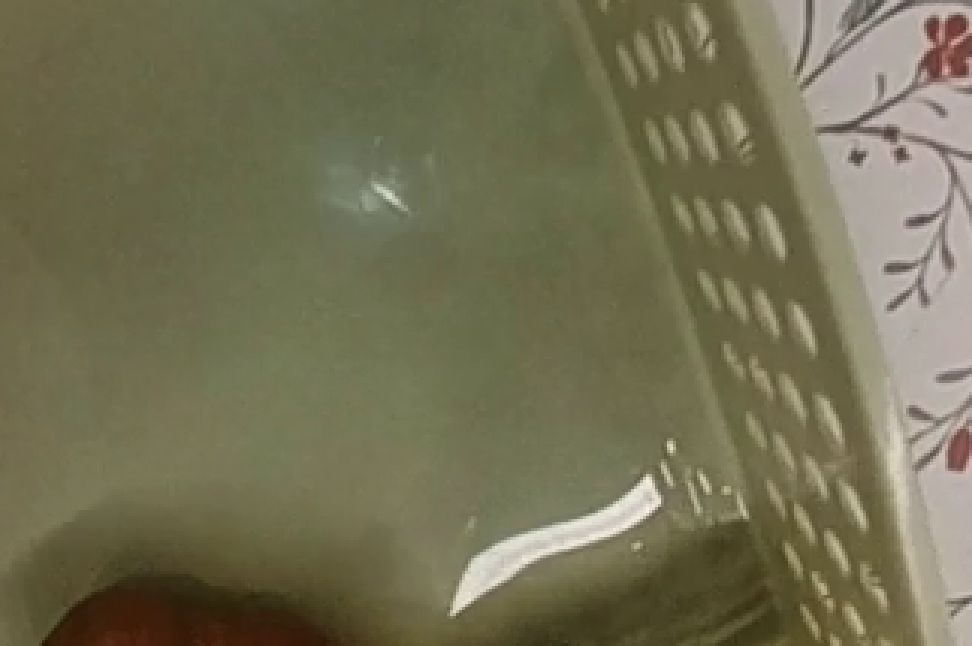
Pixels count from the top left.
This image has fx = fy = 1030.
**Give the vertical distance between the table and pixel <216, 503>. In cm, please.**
Its height is 0.0 centimeters.

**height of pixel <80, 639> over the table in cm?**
Its height is 3.2 centimeters.

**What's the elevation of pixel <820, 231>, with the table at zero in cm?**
Its height is 8.2 centimeters.

